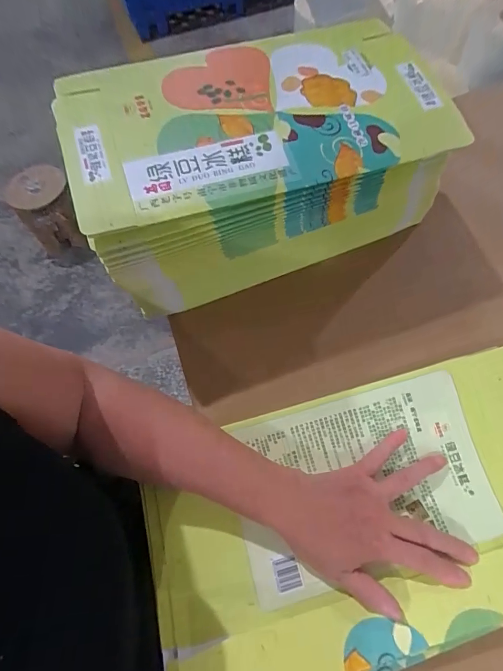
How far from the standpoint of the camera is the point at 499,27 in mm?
746

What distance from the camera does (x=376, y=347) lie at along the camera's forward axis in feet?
1.433

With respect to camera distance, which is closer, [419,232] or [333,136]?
[333,136]

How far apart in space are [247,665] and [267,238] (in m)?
0.386

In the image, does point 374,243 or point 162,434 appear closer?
point 162,434

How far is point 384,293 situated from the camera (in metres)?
0.496

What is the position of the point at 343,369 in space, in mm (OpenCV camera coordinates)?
(108, 40, 432)

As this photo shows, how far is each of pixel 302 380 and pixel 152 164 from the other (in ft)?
0.856

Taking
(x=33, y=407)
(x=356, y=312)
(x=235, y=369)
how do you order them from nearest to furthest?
(x=33, y=407) → (x=235, y=369) → (x=356, y=312)

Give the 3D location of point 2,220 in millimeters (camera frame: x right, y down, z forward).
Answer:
(-949, -433, 1547)

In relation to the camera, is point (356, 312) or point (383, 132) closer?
point (383, 132)

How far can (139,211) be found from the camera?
0.346m

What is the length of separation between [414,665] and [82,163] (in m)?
0.518

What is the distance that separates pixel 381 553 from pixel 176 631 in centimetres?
18.9

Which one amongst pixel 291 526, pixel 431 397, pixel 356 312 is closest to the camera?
pixel 291 526

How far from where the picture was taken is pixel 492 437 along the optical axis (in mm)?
360

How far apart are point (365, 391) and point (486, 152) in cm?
60.4

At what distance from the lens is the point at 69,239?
4.629ft

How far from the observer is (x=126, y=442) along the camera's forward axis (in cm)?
32.9

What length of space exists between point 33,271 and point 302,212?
53.82 inches

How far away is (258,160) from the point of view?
366 mm

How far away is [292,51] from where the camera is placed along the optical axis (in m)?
0.427

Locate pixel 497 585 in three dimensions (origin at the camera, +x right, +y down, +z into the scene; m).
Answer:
(0.212, 0.216, 0.302)
